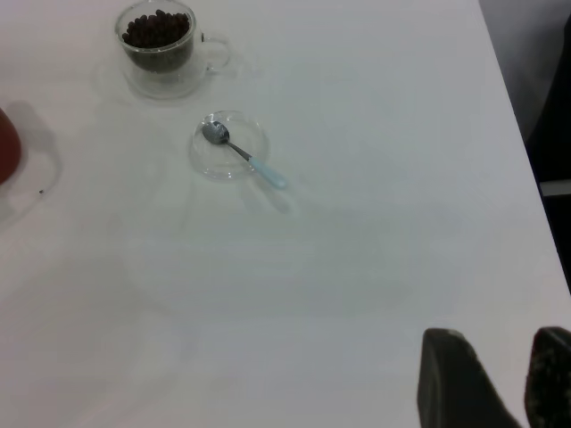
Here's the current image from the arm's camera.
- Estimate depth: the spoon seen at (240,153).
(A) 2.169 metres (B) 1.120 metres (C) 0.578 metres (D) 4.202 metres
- (C)
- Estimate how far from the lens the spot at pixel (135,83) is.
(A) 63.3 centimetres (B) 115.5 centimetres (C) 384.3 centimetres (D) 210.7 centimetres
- (A)
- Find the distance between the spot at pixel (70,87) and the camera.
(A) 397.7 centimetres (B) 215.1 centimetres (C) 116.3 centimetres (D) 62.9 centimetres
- (D)
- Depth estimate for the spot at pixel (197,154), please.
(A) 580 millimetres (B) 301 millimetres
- (A)
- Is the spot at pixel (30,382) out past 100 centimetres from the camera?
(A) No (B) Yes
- (A)
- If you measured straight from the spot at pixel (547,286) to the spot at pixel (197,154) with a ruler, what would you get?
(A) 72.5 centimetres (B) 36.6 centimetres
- (B)
